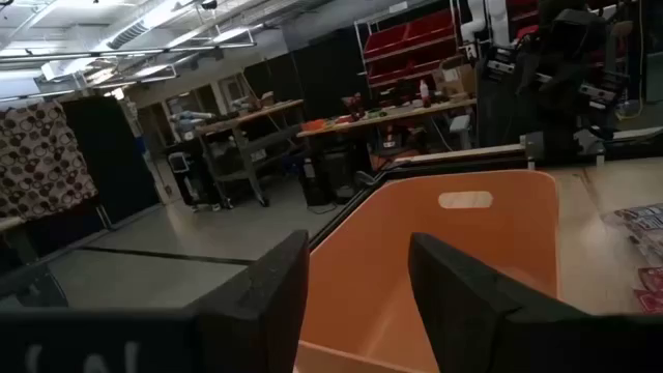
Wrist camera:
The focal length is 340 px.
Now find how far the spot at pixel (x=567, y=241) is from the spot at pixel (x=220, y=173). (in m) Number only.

3.88

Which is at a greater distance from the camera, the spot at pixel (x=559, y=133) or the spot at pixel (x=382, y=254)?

spot at pixel (x=559, y=133)

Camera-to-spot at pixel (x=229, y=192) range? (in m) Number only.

4.06

